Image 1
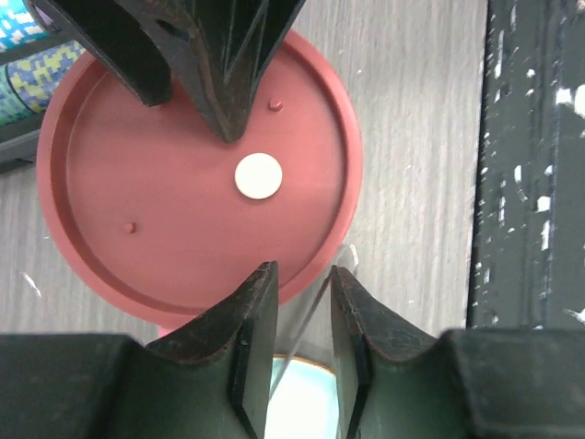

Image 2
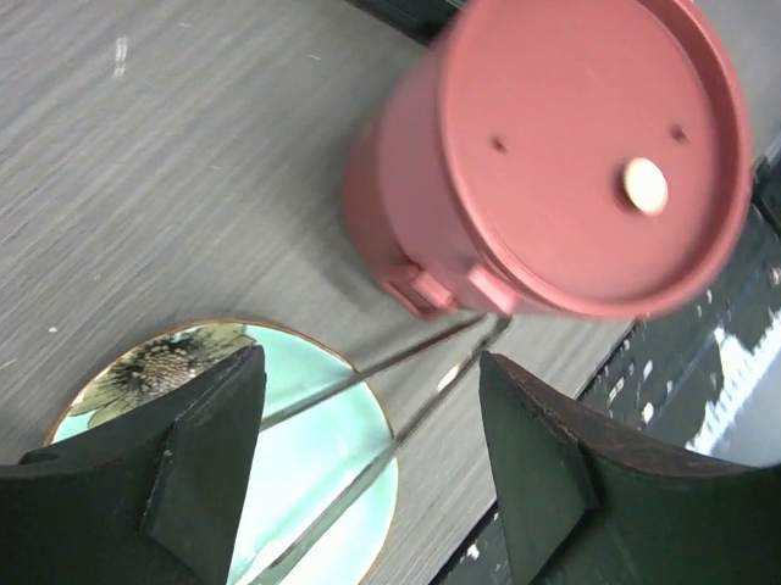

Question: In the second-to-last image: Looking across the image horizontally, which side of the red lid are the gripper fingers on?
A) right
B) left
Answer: A) right

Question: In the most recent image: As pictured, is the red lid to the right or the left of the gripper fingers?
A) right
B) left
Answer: A) right

